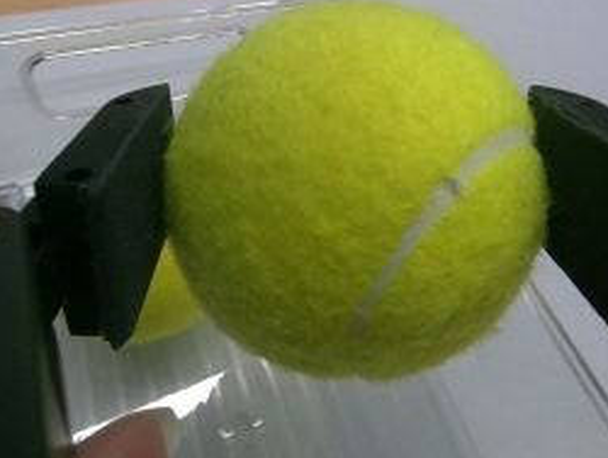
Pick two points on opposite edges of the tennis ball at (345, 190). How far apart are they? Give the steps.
Actual size ≈ 6.6 cm
Endpoints: (166, 190), (543, 190)
Size in the image = 543 - 166 = 377 px
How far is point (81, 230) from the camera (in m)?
0.076
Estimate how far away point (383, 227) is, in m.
0.078
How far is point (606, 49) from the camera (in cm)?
34.6
